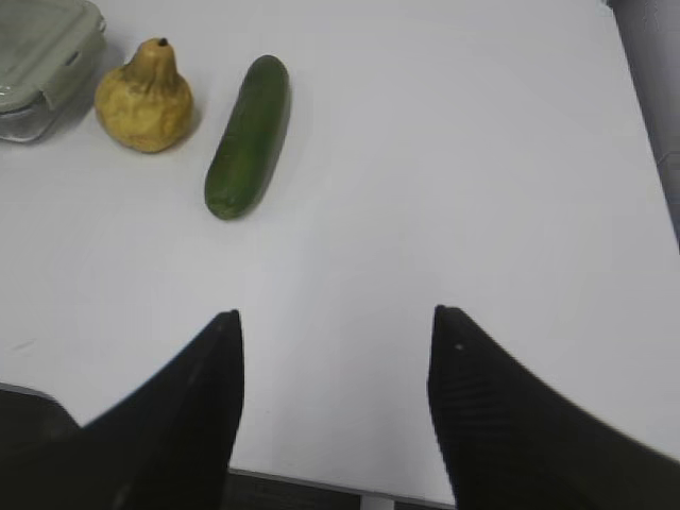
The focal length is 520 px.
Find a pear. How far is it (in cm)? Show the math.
Location: (145, 98)
Edge pixels: (100, 122), (185, 80)
Size in pixels = √((185 − 100)² + (122 − 80)²) = 95 px
Physical size ≈ 7.1 cm
Depth = focal length × physical size ÷ size in pixels = 520 × 7.1 ÷ 95 = 38.9 cm
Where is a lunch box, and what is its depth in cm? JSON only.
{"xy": [37, 64], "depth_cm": 38.9}
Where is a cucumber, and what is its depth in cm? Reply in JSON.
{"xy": [247, 134], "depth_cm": 40.0}
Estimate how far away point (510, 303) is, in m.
0.389
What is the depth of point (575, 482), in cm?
6.0
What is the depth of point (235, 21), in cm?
54.0
